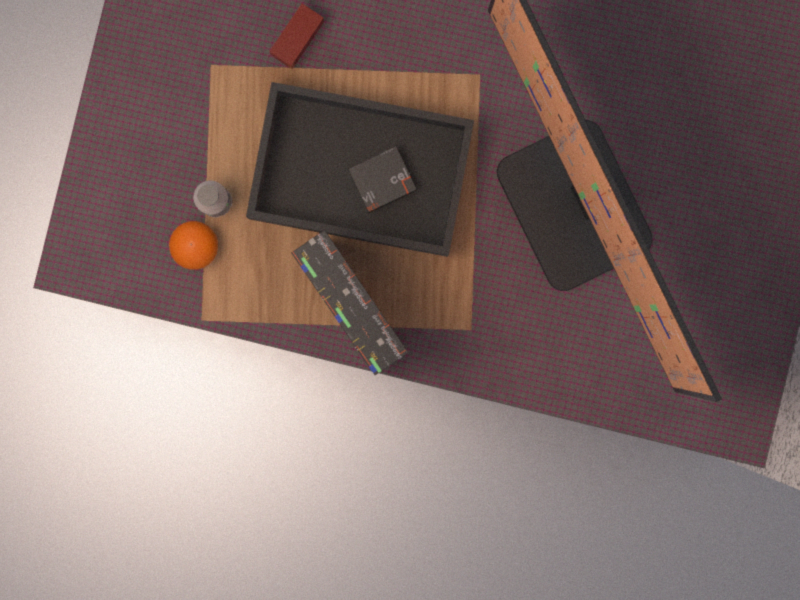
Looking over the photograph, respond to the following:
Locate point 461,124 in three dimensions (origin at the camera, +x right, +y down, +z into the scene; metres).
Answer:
(0.089, -0.255, 2.998)

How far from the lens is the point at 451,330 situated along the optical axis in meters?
3.07

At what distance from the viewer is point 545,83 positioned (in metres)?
2.69

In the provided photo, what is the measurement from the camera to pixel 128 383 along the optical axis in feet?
12.06

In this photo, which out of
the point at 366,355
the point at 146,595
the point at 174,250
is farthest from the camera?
the point at 146,595

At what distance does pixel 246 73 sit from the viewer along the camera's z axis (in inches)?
120.95

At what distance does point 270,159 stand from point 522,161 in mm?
374

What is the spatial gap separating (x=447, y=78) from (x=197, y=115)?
0.38m

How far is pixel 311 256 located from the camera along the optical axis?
2.78 metres

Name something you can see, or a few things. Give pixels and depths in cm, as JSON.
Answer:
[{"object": "block", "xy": [297, 36], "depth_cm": 302.8}, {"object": "box", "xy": [349, 302], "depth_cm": 277.8}]

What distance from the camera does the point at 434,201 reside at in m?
3.07

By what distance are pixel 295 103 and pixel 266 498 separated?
89.0 centimetres

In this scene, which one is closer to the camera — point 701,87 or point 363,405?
point 701,87

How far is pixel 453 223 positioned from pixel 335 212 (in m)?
0.19

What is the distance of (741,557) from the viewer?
368.0 cm

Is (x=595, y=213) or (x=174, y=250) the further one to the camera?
(x=174, y=250)

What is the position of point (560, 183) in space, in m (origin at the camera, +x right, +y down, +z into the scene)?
(0.238, -0.173, 3.064)

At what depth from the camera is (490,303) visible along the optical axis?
10.075 ft
